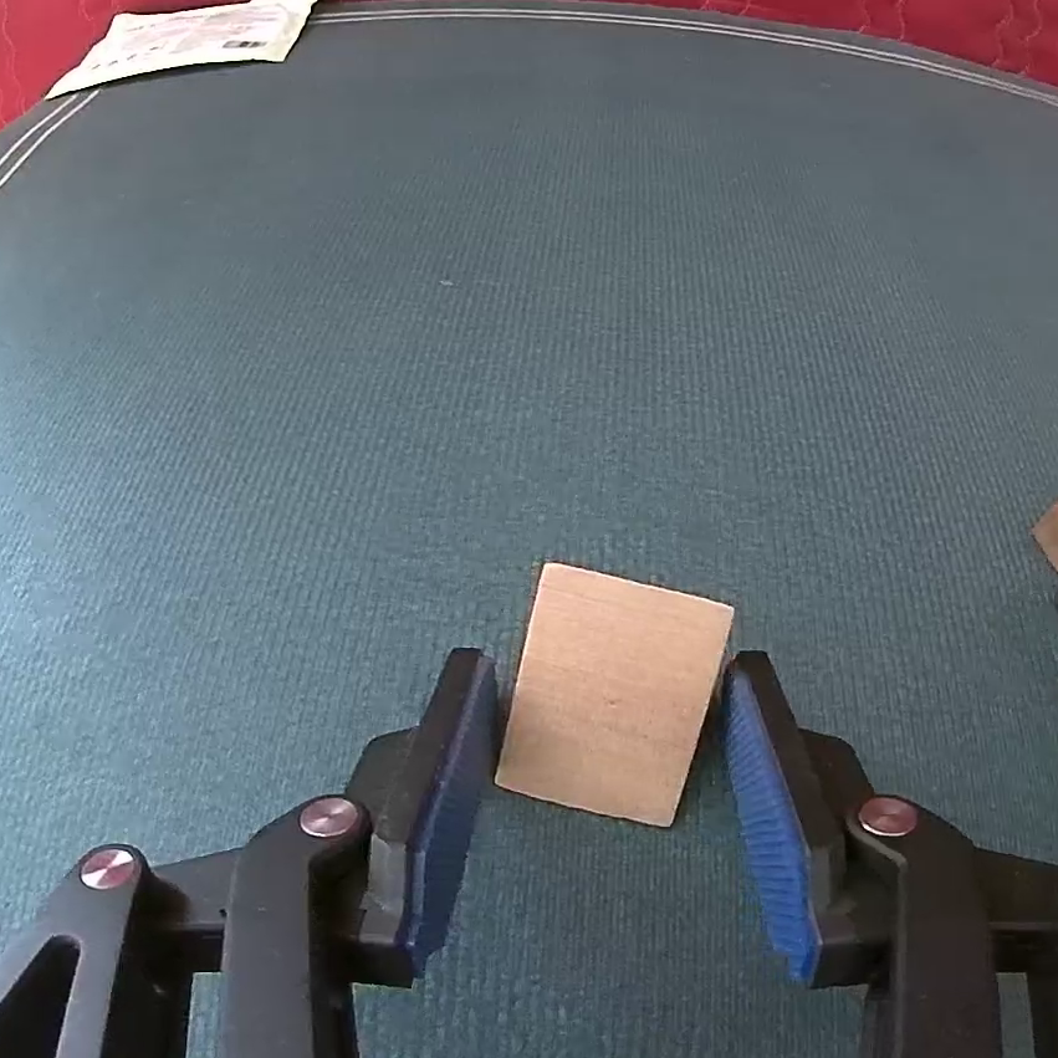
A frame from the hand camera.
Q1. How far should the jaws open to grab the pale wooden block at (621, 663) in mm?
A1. ~30 mm

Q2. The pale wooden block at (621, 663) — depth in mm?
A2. ~116 mm

